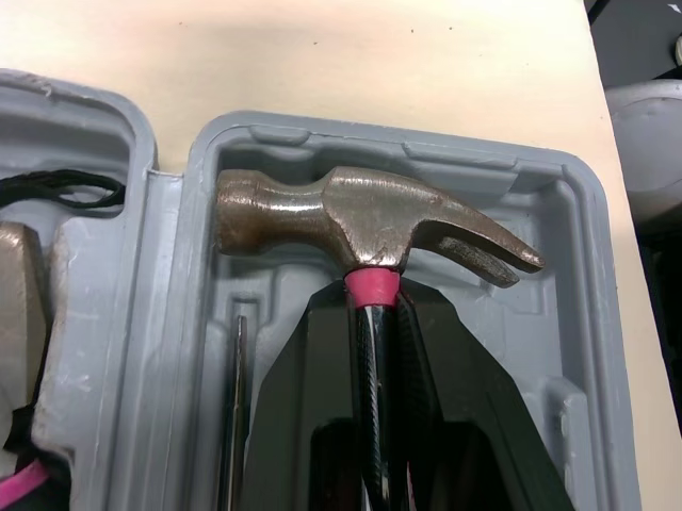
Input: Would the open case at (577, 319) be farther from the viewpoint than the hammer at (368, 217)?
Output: yes
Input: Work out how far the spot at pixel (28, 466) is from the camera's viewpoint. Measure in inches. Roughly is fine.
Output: Estimated at 3 in.
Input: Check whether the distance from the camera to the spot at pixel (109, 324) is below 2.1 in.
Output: no
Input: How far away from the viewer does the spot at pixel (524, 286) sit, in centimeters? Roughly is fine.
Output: 12 cm.
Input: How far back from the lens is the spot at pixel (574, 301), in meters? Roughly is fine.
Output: 0.12 m, roughly.
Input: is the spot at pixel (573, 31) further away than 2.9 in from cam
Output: yes
